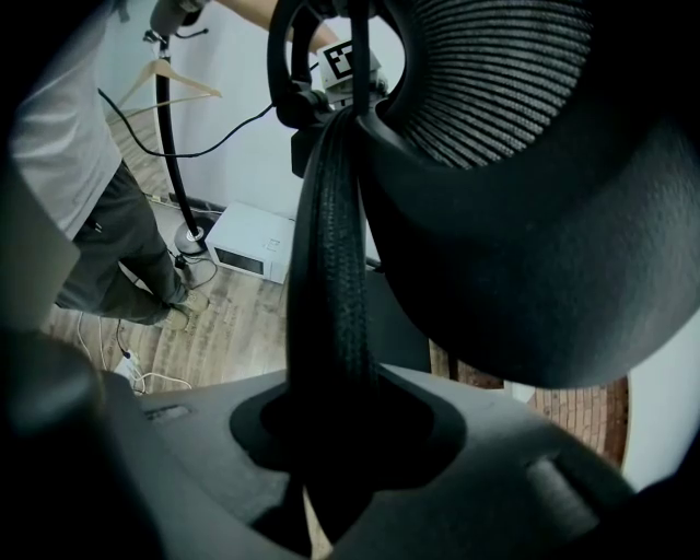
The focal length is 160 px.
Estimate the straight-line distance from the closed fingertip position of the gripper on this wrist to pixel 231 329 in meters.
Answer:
1.020

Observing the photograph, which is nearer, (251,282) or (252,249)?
(252,249)

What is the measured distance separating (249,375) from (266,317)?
35.5cm

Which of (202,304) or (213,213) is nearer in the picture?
(202,304)

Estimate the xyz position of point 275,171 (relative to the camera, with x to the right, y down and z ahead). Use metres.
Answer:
(-0.418, -0.596, 0.761)

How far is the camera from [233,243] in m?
0.747

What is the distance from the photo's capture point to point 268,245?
835 millimetres

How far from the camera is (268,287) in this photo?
1.023 meters

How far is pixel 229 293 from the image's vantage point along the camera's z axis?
88.7 centimetres

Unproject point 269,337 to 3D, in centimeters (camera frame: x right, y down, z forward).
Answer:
(-49.3, 34.6, 90.6)

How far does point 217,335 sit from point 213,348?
77 millimetres

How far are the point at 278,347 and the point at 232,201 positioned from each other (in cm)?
94.7

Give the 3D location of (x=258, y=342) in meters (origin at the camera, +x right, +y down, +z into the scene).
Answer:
(-0.546, 0.370, 0.864)

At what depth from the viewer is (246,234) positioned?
801 mm

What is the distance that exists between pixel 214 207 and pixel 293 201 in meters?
0.633

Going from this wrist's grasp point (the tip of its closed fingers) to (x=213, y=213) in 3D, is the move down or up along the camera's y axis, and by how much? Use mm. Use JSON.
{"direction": "up", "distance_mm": 538}

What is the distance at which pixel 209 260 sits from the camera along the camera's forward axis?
0.893m

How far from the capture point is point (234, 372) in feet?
2.420

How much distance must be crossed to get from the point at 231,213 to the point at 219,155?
13.69 inches

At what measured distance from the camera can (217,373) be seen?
688mm

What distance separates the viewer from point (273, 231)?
884mm

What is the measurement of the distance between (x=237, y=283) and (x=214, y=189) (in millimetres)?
653

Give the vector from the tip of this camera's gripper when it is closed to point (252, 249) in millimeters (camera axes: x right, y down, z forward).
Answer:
(-514, -211, 677)
